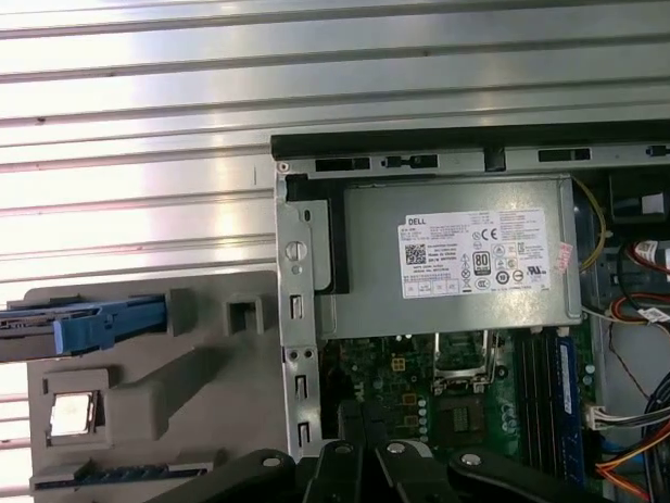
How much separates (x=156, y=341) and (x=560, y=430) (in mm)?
344

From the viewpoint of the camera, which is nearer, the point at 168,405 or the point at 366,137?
the point at 366,137

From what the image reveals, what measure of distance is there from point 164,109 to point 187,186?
73 mm

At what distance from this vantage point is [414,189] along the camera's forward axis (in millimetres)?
222

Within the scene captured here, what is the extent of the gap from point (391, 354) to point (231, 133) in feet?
0.779

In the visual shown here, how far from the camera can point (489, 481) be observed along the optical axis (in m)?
0.101

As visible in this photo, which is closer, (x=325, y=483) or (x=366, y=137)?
(x=325, y=483)

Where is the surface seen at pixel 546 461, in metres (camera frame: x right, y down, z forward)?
(0.174, 0.173, 0.350)

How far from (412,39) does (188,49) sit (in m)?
0.203

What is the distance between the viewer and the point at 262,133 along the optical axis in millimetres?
385

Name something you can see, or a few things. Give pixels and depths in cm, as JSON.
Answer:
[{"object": "rail", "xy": [101, 325], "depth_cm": 23.6}]

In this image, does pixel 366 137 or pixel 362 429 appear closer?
pixel 362 429

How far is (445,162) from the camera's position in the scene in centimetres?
21.4

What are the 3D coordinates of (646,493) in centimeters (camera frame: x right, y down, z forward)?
(23.1, 17.9, 31.5)

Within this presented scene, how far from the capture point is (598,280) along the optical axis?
368 millimetres

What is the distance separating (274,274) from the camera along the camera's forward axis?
374 mm

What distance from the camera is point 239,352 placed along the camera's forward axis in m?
0.367

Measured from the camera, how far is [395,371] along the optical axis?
349 mm
